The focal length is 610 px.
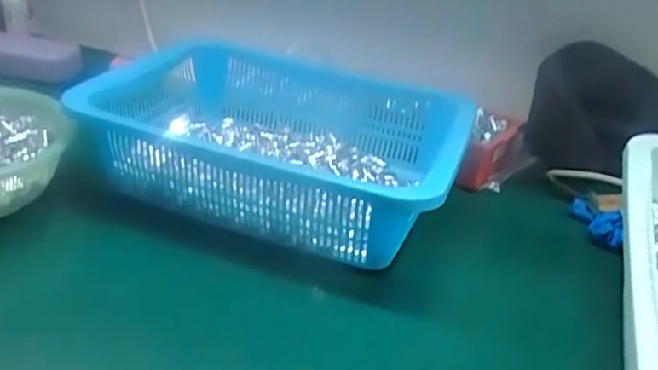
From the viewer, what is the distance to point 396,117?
2.046 ft

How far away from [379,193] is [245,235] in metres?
0.145

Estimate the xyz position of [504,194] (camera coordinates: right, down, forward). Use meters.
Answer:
(0.181, 0.010, 0.629)

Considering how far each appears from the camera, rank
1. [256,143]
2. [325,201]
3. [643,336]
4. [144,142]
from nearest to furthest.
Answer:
[643,336], [325,201], [144,142], [256,143]

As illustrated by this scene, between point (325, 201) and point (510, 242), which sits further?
point (510, 242)

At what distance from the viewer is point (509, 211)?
2.002 feet

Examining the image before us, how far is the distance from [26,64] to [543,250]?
72.5 centimetres

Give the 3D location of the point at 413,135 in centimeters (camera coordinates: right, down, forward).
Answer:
(8.8, -5.2, 63.2)

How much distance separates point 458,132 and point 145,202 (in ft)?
0.914

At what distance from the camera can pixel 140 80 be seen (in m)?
0.536

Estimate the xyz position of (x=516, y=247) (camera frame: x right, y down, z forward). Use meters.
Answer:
(0.181, 0.060, 0.587)

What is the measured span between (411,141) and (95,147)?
12.10 inches

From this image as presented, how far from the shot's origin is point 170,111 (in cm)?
65.7

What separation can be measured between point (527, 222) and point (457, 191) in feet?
0.241

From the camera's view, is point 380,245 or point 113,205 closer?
point 380,245

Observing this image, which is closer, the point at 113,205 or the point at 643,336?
the point at 643,336

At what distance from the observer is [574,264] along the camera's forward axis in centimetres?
57.9

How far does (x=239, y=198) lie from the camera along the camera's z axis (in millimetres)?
480

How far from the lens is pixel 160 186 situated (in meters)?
0.520

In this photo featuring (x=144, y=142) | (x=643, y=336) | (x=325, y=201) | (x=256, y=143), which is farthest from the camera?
(x=256, y=143)

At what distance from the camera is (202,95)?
0.698 metres

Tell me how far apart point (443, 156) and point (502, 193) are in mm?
186

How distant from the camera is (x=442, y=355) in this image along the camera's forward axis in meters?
0.547
